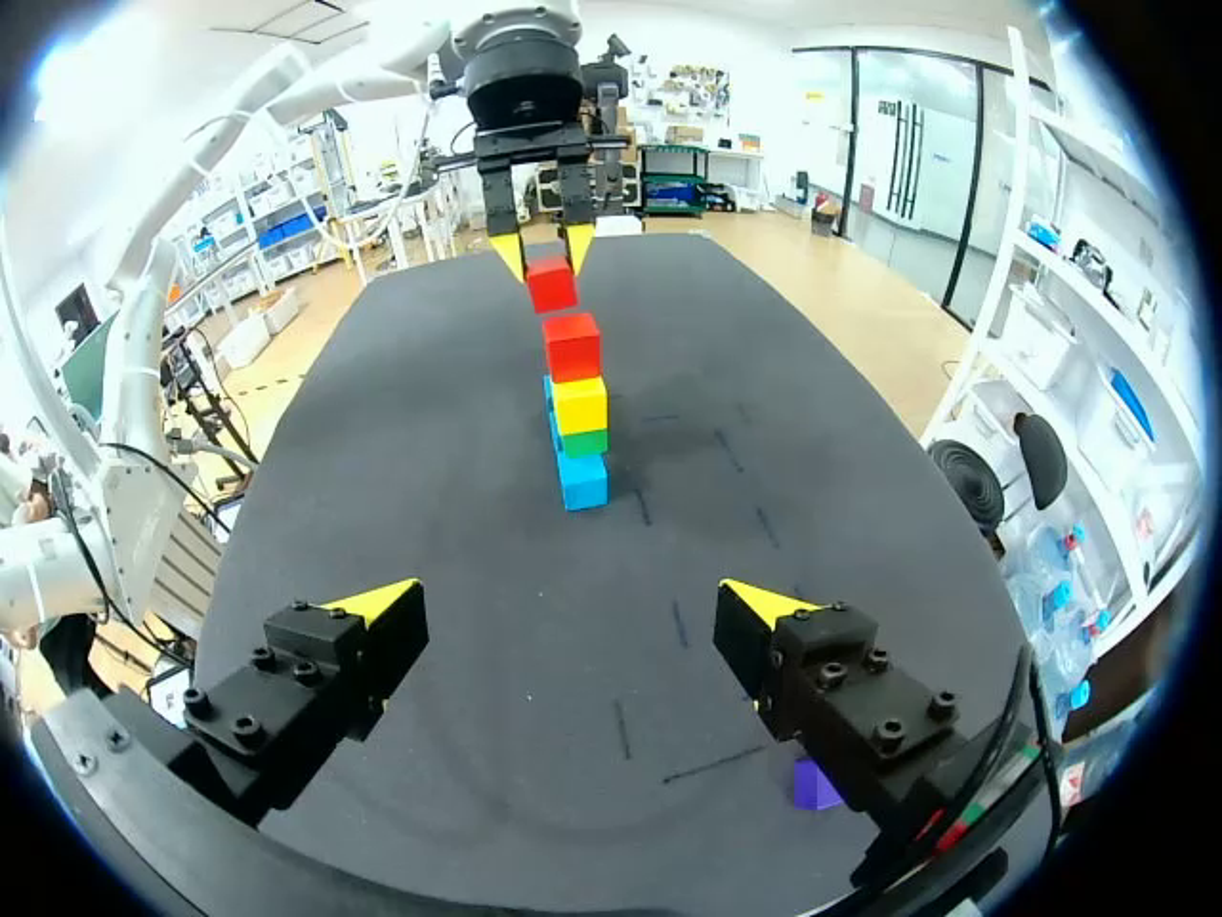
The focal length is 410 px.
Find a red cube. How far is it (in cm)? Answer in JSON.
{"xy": [569, 335], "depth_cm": 22.1}
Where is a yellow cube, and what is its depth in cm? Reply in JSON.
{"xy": [579, 400], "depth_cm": 23.4}
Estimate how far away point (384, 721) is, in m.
0.177
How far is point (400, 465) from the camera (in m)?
0.322
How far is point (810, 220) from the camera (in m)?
3.569
